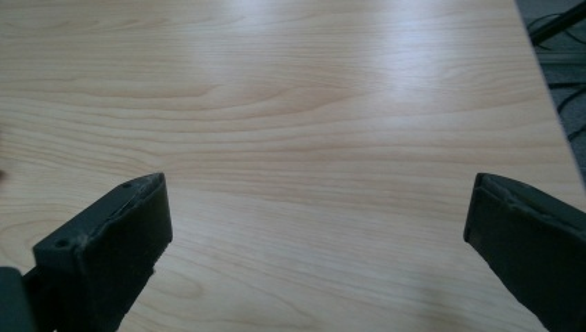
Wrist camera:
Prompt: the depth at pixel (293,43)? A rough figure will do.
Response: Estimated at 232mm.

Prompt: Depth-wise, pixel (234,47) or pixel (546,227): which comes first?
Response: It's pixel (546,227).

Prompt: Guess how far pixel (523,317) is from the lens. A rough figure will do.
Response: The depth is 103mm.

